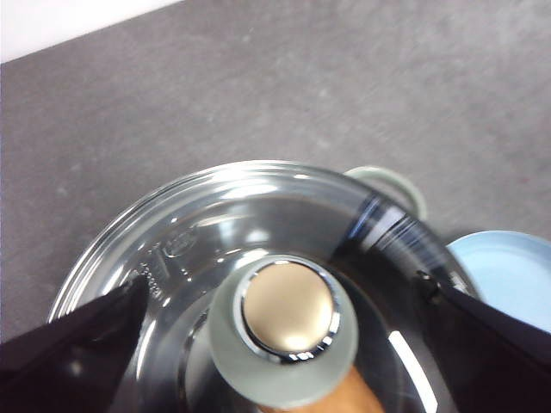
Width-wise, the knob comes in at 0.039 m.
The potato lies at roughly 0.238 m from the camera.
